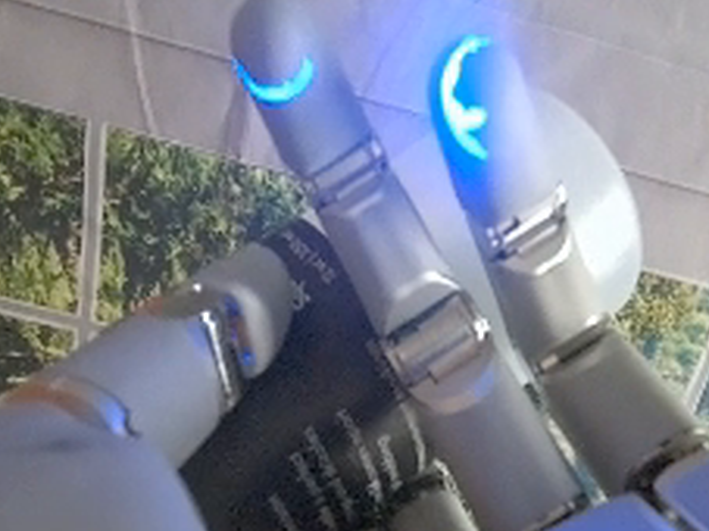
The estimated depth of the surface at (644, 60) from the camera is 393 millimeters.
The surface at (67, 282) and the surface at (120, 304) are 33 millimeters apart.
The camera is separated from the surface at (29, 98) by 432 millimeters.
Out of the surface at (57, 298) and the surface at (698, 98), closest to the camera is the surface at (698, 98).
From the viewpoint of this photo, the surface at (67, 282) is 452 millimeters away.
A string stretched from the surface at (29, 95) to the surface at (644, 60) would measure 342 millimeters.
